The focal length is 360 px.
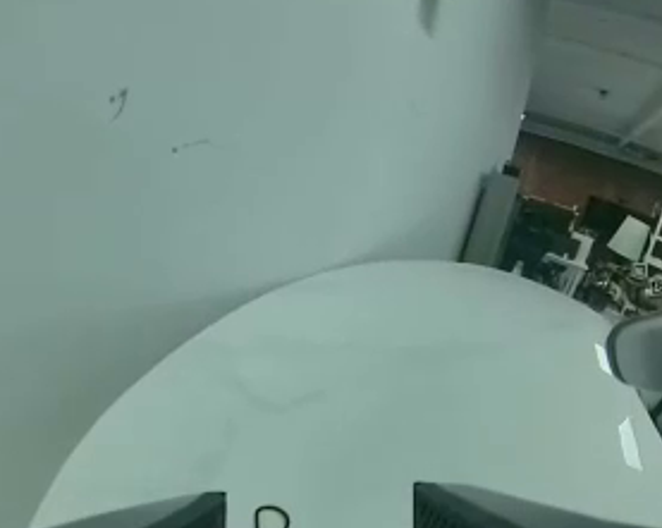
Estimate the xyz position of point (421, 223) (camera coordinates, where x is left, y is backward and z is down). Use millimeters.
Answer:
(-251, -1000, -115)

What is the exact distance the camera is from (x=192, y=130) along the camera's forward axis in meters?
0.319

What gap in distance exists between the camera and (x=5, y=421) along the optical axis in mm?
219

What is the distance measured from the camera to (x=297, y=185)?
48.2 cm

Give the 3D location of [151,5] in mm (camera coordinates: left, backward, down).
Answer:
(138, -244, -209)

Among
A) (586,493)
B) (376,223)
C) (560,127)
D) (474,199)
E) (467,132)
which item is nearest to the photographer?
(586,493)

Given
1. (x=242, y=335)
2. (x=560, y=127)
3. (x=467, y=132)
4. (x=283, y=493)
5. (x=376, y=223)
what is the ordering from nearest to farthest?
1. (x=283, y=493)
2. (x=242, y=335)
3. (x=376, y=223)
4. (x=467, y=132)
5. (x=560, y=127)

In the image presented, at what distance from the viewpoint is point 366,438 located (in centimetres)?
26.3

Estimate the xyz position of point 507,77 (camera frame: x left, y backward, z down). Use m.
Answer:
(-0.744, -1.410, -0.807)

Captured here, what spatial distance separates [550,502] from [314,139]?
47.8 cm

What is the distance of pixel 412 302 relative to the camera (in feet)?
1.886

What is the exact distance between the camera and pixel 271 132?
1.340ft

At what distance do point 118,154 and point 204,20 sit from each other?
0.143m

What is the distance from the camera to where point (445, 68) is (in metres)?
0.787

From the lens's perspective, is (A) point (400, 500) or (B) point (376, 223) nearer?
(A) point (400, 500)

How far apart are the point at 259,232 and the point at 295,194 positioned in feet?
0.251

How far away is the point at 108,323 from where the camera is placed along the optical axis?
296 mm

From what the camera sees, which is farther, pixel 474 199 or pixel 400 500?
pixel 474 199

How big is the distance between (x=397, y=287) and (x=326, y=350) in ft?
0.916

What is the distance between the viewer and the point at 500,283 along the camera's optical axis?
0.855 m

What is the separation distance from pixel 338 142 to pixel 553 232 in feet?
12.351

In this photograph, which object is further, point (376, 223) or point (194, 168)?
point (376, 223)

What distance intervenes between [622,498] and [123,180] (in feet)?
1.702
